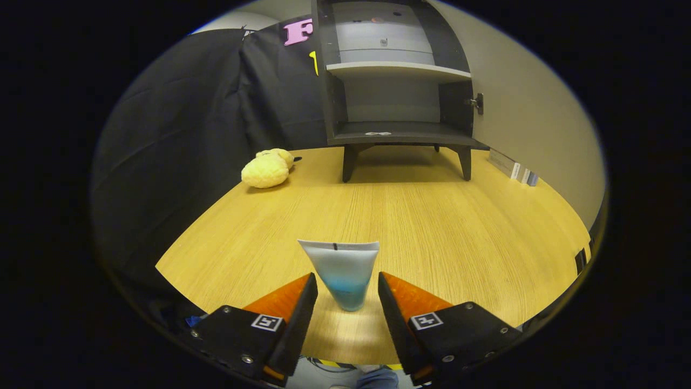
Out of the wooden table near (432, 216) and the yellow plush toy near (268, 168), closest to the camera is the wooden table.
The actual distance between pixel (282, 167) and the tube near (344, 273) is close to 382 mm.
The z-distance from the camera to the cabinet near (397, 81) is 424 mm.
The estimated depth of the tube near (344, 273) from the camera is 111 mm.
Pixel (268, 120) appears at a camera distance of 785 mm.
From the lens, pixel (265, 165) is about 400 mm away.
